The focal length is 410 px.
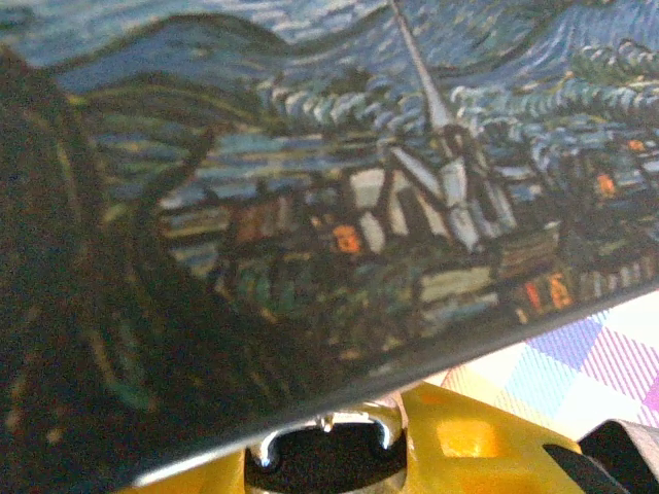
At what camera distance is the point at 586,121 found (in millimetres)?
56

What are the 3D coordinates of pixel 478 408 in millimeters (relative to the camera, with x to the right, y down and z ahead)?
(26, 27, 69)

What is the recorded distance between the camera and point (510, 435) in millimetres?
63

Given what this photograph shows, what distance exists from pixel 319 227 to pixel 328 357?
0.62 inches

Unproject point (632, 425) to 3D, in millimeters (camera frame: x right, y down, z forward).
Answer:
(105, 60, 136)

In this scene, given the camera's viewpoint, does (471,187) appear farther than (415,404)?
No

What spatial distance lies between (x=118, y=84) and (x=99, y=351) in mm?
29

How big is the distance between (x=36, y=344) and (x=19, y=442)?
1.0cm

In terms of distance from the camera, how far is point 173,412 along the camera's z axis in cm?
4.6

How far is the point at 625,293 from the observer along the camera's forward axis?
5.9cm

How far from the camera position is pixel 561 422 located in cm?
64.7

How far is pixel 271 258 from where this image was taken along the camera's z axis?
47 millimetres

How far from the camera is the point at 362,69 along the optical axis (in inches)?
1.94

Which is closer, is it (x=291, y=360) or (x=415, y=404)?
(x=291, y=360)

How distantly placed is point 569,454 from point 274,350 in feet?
0.16

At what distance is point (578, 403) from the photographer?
0.65 metres
